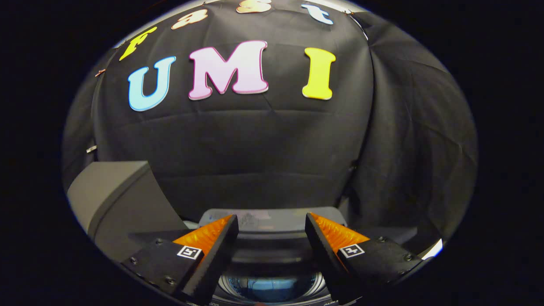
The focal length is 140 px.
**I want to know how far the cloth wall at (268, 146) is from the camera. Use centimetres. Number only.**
66.0

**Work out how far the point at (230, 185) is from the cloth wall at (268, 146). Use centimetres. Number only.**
30.8

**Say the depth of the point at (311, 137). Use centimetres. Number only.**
67.0

